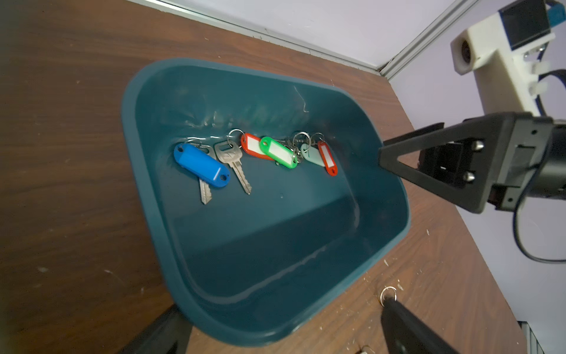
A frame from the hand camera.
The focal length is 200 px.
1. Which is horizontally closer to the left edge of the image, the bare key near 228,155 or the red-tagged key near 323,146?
The bare key.
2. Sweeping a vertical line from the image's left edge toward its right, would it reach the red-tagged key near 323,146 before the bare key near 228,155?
No.
